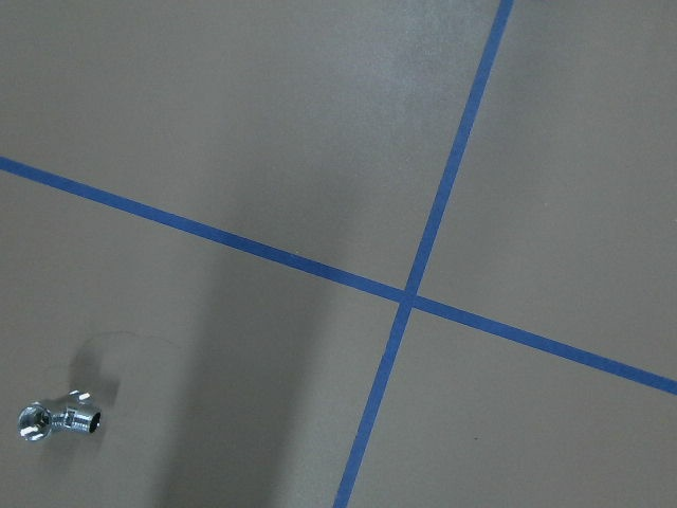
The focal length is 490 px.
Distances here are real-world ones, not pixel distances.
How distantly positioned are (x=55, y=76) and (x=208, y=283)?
0.21m

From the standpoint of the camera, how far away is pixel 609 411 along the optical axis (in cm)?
37.5

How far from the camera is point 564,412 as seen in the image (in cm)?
37.5

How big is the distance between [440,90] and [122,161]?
10.24 inches

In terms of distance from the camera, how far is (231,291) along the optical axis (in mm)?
383

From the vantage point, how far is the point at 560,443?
1.226ft

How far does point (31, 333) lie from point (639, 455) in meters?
0.48

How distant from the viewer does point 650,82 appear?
38.8cm

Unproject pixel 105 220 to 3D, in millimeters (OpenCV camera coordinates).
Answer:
(-185, -25, 387)

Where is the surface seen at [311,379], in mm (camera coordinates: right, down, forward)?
(-21, 98, 378)

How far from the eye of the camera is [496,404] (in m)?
0.38

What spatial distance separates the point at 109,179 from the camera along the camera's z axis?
0.39 m

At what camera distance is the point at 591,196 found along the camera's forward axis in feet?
1.26

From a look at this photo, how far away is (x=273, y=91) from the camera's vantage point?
391 millimetres

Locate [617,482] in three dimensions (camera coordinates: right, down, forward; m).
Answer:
(0.213, 0.176, 0.372)

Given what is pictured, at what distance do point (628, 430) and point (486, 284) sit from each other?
0.16 metres

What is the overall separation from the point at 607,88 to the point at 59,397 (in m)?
0.50

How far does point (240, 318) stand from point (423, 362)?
146 millimetres
